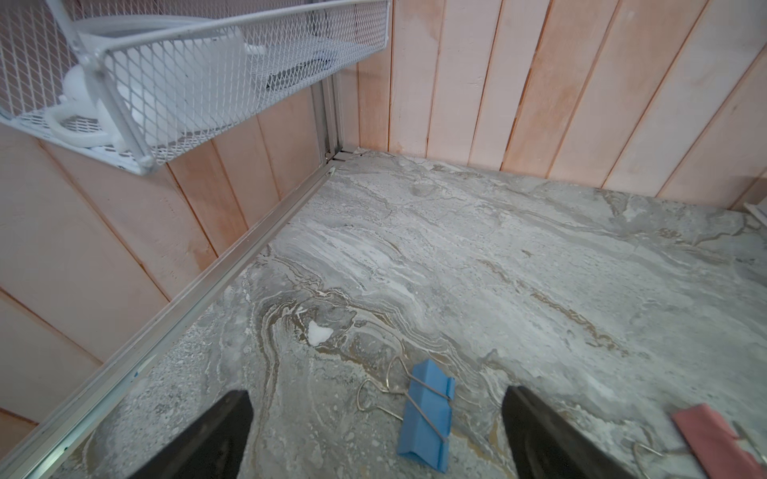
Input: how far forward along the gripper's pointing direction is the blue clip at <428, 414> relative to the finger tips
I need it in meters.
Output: Looks like 0.037 meters.
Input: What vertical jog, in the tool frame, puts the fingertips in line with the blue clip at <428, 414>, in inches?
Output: You'd move 2.6 inches down.
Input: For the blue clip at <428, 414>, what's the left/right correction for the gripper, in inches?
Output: Probably 1.2 inches right.
